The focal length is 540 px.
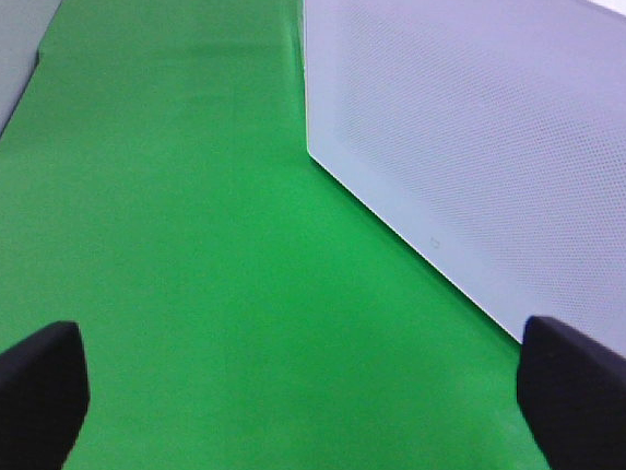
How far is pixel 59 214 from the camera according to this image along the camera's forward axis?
0.53 m

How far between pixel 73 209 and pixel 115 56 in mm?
285

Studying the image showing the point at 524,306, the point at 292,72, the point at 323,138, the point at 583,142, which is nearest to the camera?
the point at 583,142

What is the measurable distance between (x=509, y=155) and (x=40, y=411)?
11.82 inches

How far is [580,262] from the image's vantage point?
0.33m

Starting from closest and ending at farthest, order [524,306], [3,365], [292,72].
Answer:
[3,365], [524,306], [292,72]

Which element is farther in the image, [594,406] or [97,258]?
[97,258]

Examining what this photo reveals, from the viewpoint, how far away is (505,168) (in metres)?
0.34

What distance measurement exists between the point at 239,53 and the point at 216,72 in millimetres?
53

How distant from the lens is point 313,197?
21.04 inches

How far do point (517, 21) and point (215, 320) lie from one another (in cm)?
30.7

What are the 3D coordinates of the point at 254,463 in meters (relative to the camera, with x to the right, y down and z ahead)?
(-0.040, 0.154, 0.369)

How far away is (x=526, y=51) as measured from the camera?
0.29 meters

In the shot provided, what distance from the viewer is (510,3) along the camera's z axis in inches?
11.16

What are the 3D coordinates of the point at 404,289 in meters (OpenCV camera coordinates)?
(0.078, 0.046, 0.460)

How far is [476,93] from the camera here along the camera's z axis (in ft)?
1.09

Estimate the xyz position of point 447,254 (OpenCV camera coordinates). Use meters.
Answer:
(0.109, 0.015, 0.441)

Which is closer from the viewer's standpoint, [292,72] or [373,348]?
[373,348]

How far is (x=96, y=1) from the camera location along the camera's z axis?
2.693 ft

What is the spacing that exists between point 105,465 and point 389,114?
32.1 cm

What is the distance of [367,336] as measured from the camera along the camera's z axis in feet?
1.42

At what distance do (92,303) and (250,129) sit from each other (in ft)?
0.85

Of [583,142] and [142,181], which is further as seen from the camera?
[142,181]
